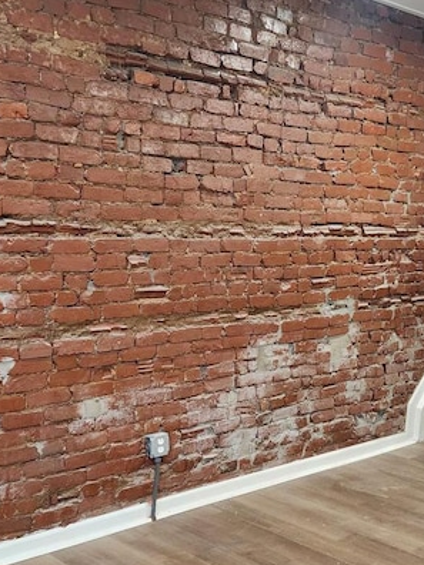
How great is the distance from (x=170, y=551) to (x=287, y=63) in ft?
7.53

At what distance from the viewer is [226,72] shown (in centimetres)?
349

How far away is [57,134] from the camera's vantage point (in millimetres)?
2977

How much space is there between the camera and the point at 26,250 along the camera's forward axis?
9.54ft

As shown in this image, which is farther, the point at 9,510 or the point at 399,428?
the point at 399,428

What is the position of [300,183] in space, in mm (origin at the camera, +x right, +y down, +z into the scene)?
(443, -491, 3853)

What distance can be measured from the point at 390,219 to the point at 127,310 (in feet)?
5.88

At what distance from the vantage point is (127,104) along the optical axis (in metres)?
3.17

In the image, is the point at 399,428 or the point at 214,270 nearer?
the point at 214,270

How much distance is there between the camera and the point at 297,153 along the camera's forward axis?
12.6 feet

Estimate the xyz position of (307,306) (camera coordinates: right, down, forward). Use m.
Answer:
(0.49, 0.12, 3.95)

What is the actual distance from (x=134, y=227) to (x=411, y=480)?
1.96m

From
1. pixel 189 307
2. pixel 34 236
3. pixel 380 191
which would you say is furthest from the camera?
pixel 380 191

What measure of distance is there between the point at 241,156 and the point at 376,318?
1.33 m

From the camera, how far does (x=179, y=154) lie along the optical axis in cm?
336

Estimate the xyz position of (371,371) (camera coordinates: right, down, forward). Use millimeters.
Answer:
(910, 509, 4329)

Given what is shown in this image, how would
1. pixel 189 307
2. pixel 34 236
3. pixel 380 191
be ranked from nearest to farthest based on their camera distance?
pixel 34 236 → pixel 189 307 → pixel 380 191

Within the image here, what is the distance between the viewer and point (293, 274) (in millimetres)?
3869

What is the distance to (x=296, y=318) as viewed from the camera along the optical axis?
391 centimetres

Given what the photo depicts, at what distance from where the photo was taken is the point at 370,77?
410 centimetres

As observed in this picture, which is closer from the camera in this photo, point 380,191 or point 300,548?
point 300,548

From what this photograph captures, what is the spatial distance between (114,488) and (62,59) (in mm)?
1748

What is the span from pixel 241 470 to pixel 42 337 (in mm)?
1304
